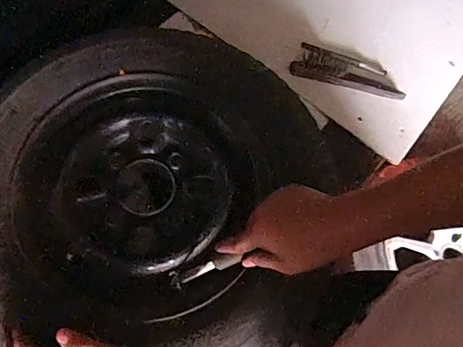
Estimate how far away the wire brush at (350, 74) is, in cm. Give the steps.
Edge pixels: (290, 63), (405, 95)
Real size across the view ≈ 22.4 cm
Size in pixels = √((405 - 290)² + (95 - 63)²) = 119 px
Focal length ≈ 440 px
Distance = focal length · real size / size in pixels = 440 · 22.4 / 119 = 82.8 cm
